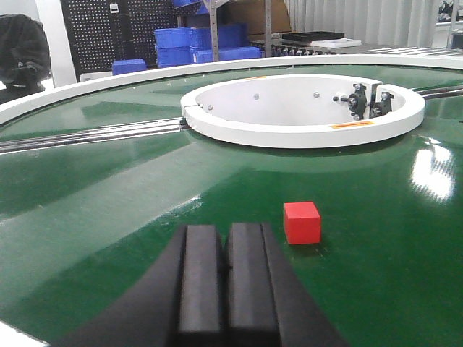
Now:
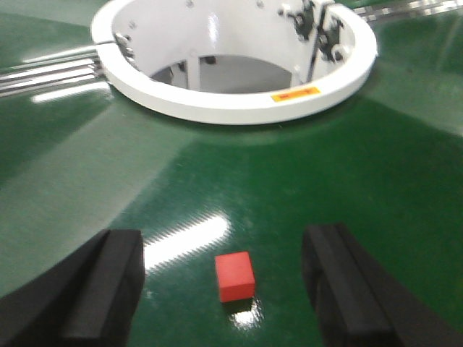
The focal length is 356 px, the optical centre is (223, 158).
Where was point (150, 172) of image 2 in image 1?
[224, 174]
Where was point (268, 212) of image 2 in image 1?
[330, 196]
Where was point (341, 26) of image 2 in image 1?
[392, 97]
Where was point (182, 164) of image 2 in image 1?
[252, 170]
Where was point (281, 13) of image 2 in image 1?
[336, 99]
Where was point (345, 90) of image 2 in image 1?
[398, 125]
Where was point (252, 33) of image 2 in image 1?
[311, 120]
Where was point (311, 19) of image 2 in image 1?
[363, 98]
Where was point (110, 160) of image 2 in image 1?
[191, 167]
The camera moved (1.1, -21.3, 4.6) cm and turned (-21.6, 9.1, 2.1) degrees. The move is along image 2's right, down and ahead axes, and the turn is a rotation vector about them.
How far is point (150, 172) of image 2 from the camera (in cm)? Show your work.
Same point in image 1: (224, 174)
Lens distortion: small
Corrected for the turn = (224, 174) rotated by (21.6, -9.1, -2.1) degrees = (163, 35)
Shift in y = 35 - 172 = -137 px
Pixels from centre = 35 - 158 = -123 px
Depth = (focal length · move down - pixels from centre · move ahead) / shift = (356 · (-21.3) - (-123) · 4.6) / (-137) = (-7582.8 - (-565.8)) / (-137) = -7017 / (-137) = 51.2 cm
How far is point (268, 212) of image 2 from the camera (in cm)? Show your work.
Same point in image 1: (330, 196)
Lens distortion: small
Corrected for the turn = (330, 196) rotated by (21.6, -9.1, -2.1) degrees = (271, 57)
Shift in y = 57 - 212 = -155 px
Pixels from centre = 57 - 158 = -101 px
Depth = (focal length · move down - pixels from centre · move ahead) / shift = (356 · (-21.3) - (-101) · 4.6) / (-155) = (-7582.8 - (-464.6)) / (-155) = -7118.2 / (-155) = 45.9 cm
